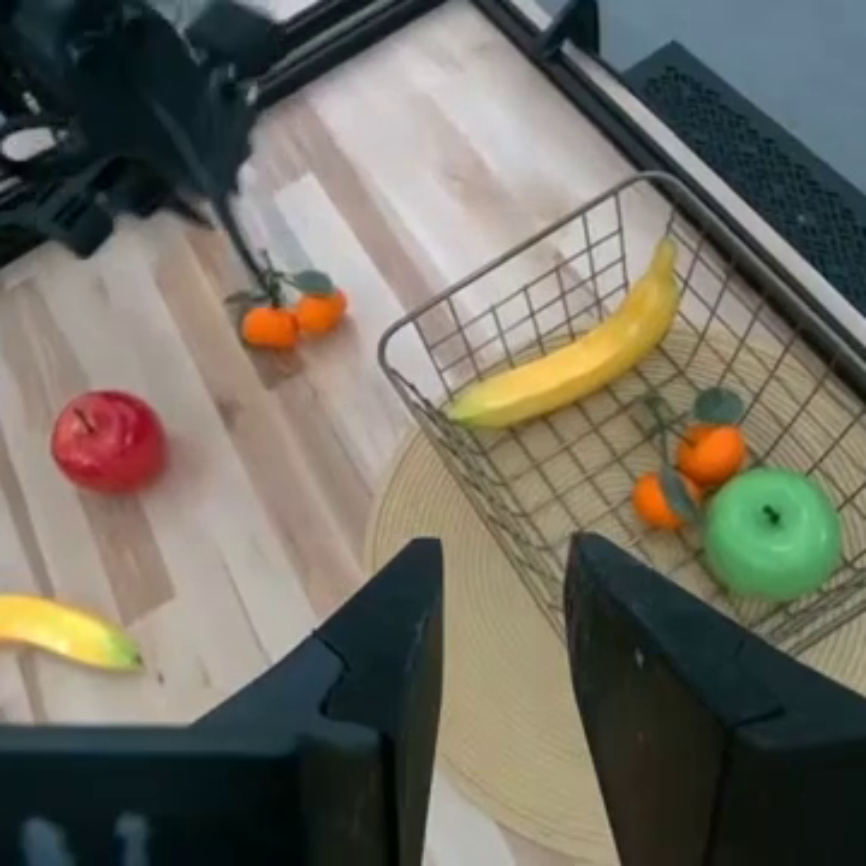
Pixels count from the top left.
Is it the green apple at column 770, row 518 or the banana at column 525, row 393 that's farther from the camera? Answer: the banana
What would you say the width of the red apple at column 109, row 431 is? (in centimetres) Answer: about 8.2 centimeters
